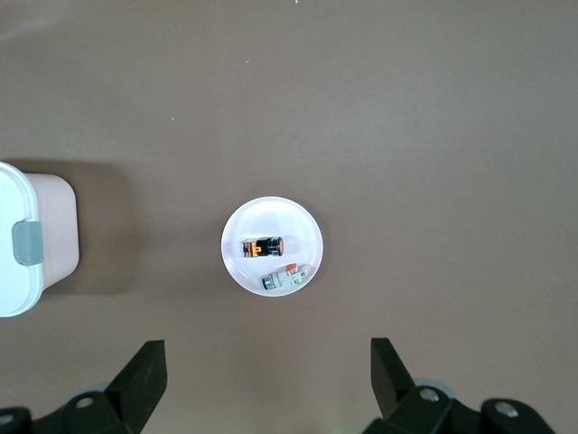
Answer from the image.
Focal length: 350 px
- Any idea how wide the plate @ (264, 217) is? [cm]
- Somewhere near 18.5 centimeters.
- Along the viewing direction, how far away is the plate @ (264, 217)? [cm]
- Approximately 64.1 centimeters.
